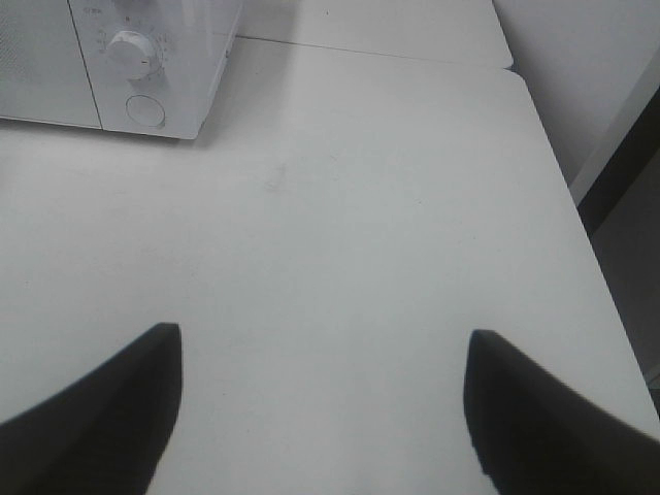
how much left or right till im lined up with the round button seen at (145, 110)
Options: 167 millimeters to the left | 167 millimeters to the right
167 millimeters to the left
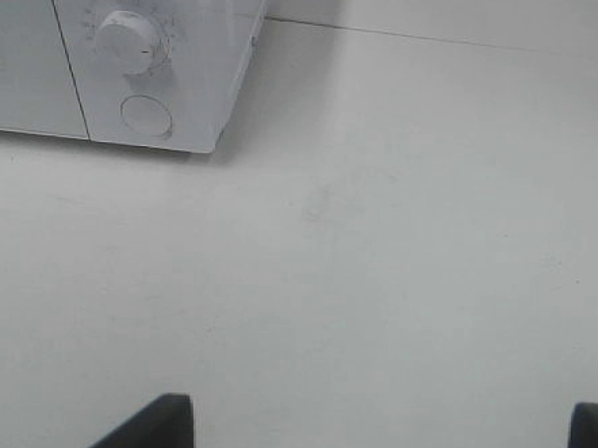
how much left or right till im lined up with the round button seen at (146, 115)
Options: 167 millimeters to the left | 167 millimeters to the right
167 millimeters to the left
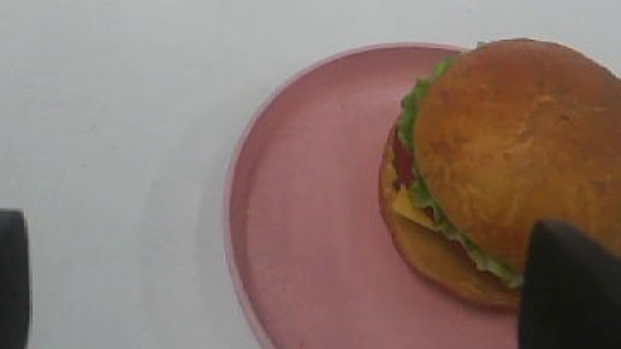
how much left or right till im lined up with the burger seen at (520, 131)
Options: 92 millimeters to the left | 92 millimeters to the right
92 millimeters to the right
